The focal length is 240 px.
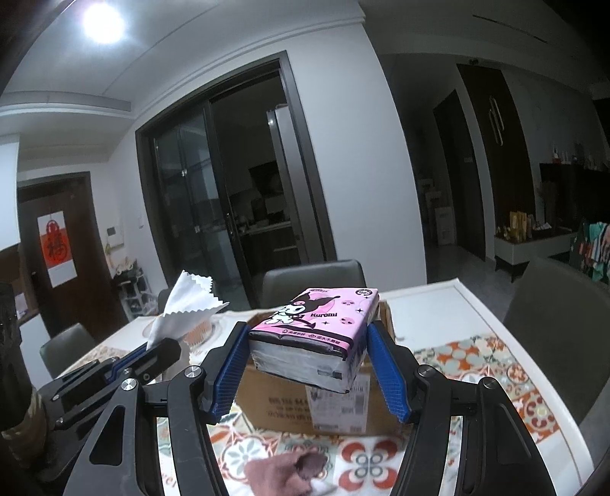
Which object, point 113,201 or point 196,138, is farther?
point 113,201

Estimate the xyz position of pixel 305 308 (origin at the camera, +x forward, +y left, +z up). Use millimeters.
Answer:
(121, 1, -24)

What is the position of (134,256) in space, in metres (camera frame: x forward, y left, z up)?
(1.896, 1.751, 0.064)

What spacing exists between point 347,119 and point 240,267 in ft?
4.32

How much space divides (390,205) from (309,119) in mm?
747

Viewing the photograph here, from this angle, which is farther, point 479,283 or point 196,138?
point 479,283

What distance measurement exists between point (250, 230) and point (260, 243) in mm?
279

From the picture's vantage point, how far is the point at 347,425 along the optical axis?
0.836 ft

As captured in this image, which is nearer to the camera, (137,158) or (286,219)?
(137,158)

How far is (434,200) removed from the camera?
315.0cm

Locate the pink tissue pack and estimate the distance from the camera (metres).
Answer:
(318,324), 0.106 metres

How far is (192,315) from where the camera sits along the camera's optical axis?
0.462ft

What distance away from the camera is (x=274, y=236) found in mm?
3579

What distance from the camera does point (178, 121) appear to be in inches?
60.55

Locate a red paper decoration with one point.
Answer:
(55, 248)

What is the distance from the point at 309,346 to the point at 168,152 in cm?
222.2

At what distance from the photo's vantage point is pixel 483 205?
2.06 m

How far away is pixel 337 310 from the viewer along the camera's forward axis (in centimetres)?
11.7

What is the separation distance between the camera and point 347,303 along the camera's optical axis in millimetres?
123
